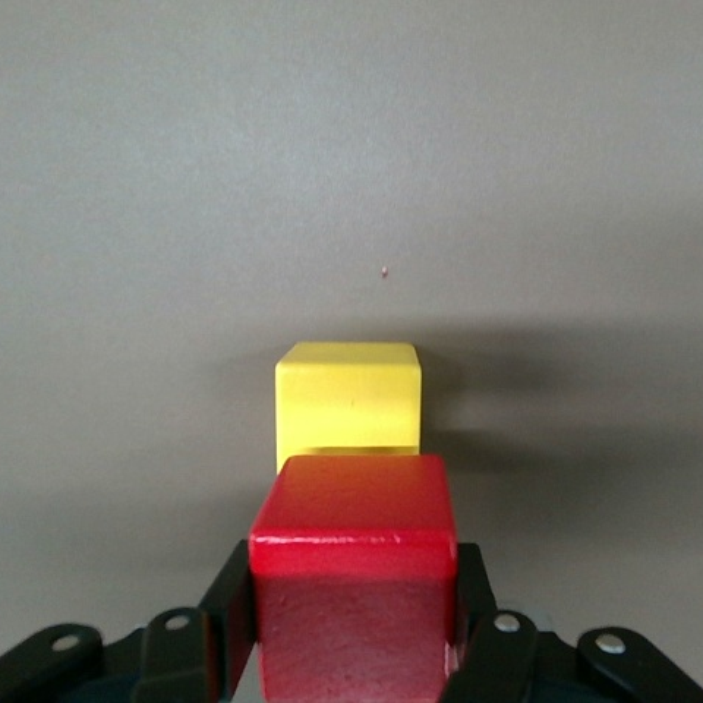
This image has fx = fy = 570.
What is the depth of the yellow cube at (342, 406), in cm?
18.5
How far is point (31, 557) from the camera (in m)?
0.25
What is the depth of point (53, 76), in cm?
20.9
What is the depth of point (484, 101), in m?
0.21
